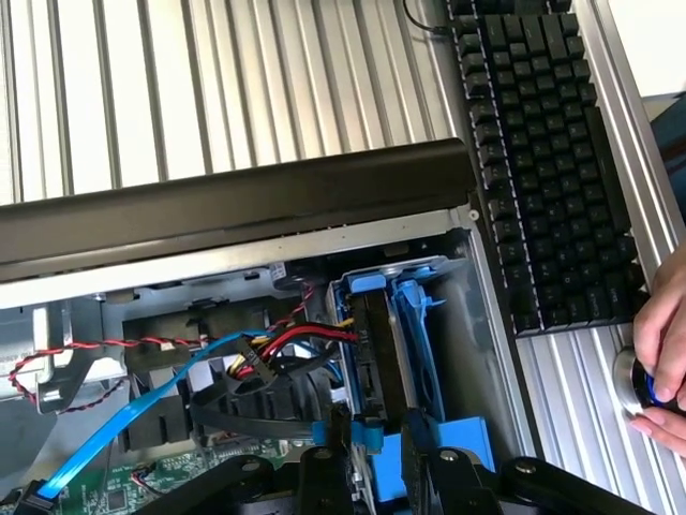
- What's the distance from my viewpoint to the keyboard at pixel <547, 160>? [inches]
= 14
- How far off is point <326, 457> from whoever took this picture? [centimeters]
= 10
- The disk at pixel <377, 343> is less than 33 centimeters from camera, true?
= yes
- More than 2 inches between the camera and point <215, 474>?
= yes
